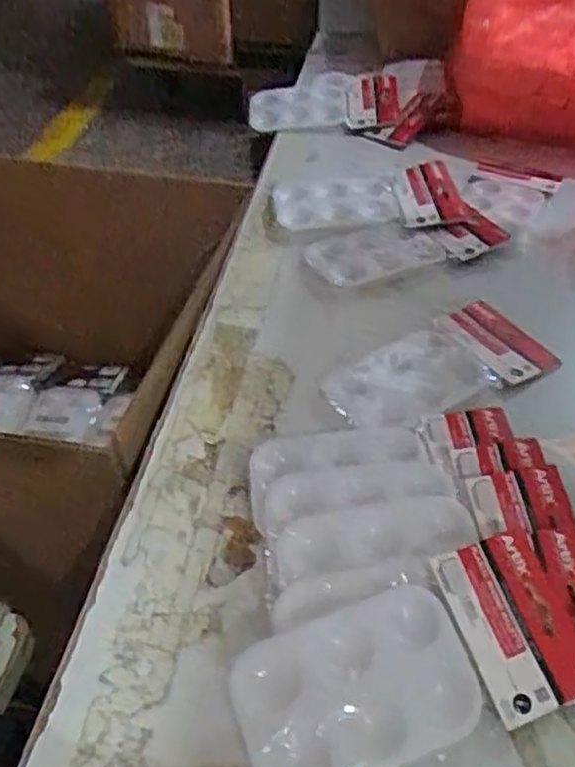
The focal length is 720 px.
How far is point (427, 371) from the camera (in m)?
0.589
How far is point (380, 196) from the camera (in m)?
0.751
